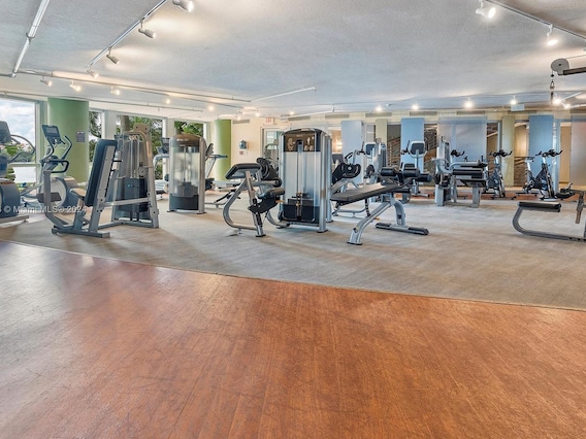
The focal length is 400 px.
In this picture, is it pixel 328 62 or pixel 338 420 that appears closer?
pixel 338 420

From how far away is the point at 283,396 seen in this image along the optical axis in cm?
156

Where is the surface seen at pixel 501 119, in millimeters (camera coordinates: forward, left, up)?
(13221, -6871, 3316)

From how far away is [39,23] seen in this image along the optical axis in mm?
4981

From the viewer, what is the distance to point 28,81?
325 inches

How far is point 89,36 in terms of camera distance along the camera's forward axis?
18.4 ft

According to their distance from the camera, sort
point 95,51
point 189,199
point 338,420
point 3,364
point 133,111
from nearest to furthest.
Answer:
point 338,420 < point 3,364 < point 95,51 < point 189,199 < point 133,111

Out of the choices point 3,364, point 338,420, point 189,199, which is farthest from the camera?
point 189,199

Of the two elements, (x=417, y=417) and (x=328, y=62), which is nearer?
(x=417, y=417)

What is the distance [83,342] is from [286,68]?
660 cm

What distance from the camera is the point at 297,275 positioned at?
10.9ft

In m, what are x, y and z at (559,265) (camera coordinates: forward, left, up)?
(3.77, -2.47, -0.42)

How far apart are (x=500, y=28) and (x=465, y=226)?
2.79 meters

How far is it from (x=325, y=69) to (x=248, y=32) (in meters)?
2.45

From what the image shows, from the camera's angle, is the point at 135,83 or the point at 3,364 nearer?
the point at 3,364

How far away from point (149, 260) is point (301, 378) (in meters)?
2.53

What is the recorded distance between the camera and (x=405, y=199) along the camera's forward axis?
26.2ft

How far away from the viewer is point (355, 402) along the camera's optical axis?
1.53 m

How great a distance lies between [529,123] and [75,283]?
1414 cm

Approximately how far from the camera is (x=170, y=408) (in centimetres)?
147

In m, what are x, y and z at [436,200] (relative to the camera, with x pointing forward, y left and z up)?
(9.20, -3.29, 0.44)

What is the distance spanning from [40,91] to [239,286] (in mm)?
9080

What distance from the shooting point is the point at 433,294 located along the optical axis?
113 inches
